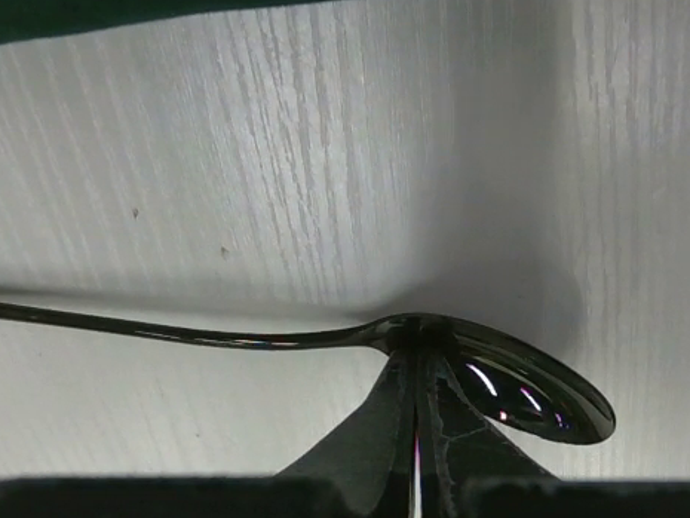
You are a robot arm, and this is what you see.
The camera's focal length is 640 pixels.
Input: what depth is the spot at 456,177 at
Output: 129 millimeters.
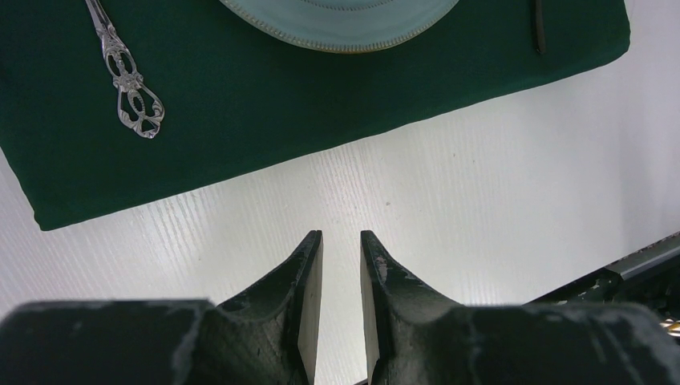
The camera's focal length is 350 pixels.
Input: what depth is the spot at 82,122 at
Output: 201 millimeters.
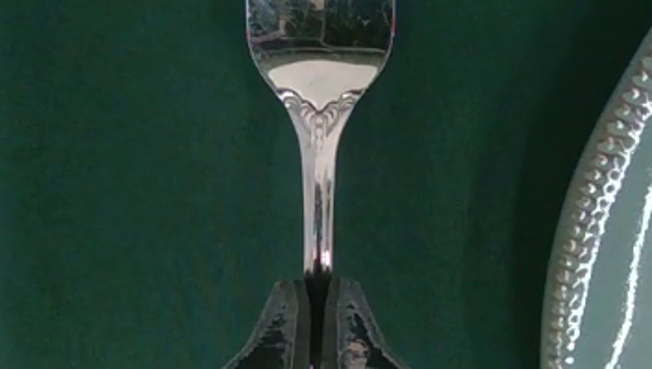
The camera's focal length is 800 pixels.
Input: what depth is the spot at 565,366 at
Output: 150 millimeters.
